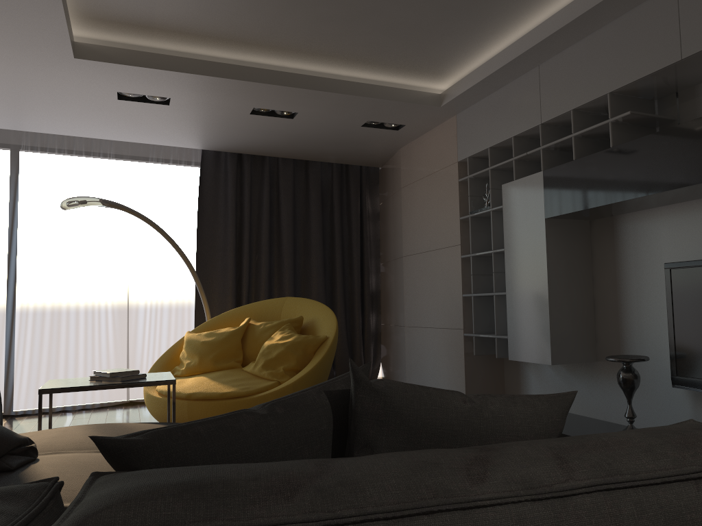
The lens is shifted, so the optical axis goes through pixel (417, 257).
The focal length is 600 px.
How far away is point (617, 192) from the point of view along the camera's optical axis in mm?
3396

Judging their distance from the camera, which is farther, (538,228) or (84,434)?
(538,228)

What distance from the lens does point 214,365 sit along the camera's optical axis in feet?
14.6

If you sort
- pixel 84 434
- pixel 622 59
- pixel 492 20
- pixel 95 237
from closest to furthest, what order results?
pixel 84 434
pixel 622 59
pixel 492 20
pixel 95 237

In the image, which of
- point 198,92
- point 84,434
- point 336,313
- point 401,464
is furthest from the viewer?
point 336,313

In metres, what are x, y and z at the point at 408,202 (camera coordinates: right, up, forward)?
(-0.09, 0.54, 5.94)

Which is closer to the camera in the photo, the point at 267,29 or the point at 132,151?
the point at 267,29

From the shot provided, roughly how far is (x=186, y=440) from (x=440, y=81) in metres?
4.26

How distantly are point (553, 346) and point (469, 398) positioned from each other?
9.67ft

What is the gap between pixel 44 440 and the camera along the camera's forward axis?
2.26 meters

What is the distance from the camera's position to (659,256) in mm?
3601

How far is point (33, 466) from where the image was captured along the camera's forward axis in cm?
182

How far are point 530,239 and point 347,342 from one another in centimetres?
331

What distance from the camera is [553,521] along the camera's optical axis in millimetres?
771

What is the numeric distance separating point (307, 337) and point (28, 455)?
248 cm

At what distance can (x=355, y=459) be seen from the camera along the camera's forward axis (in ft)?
2.83

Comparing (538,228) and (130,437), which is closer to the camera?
(130,437)

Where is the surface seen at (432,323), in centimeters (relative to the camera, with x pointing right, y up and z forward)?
(14, -60, 543)

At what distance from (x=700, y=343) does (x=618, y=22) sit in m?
1.83

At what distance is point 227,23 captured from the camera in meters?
3.75

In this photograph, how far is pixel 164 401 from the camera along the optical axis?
4112 millimetres

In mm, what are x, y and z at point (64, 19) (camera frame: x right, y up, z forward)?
(-1905, 1286, 3261)

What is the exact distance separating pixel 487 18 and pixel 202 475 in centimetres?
356
